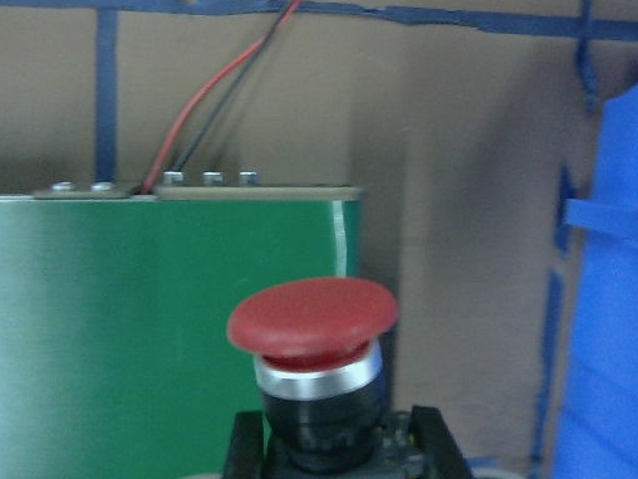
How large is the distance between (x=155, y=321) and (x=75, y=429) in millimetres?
53

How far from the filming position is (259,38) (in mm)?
282

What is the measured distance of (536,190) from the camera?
12.49 inches

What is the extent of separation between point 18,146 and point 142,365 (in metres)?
0.127

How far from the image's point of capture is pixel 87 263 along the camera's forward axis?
21.8 centimetres

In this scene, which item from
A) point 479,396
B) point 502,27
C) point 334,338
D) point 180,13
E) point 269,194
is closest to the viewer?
point 334,338

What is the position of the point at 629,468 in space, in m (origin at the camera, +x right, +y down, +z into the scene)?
(0.143, 0.106, 0.276)

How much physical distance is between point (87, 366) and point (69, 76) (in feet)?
0.452

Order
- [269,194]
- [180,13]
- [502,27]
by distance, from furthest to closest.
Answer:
[502,27], [180,13], [269,194]

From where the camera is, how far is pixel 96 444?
229 mm

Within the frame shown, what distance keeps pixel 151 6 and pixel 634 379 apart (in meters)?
0.284

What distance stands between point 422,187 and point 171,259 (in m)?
0.143

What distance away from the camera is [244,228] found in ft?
0.740

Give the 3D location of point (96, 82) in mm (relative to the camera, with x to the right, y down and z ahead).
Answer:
(-106, -75, 273)

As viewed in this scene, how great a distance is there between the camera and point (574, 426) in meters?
0.324

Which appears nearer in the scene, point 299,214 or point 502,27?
point 299,214

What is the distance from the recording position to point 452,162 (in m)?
0.307

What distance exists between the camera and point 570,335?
33.3 cm

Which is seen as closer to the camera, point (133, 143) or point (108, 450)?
point (108, 450)

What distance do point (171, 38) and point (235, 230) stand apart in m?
0.112

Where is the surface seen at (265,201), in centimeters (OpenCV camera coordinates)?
(-2.1, -1.5, 22.5)

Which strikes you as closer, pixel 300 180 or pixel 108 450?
pixel 108 450

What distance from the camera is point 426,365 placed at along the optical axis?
1.061 ft
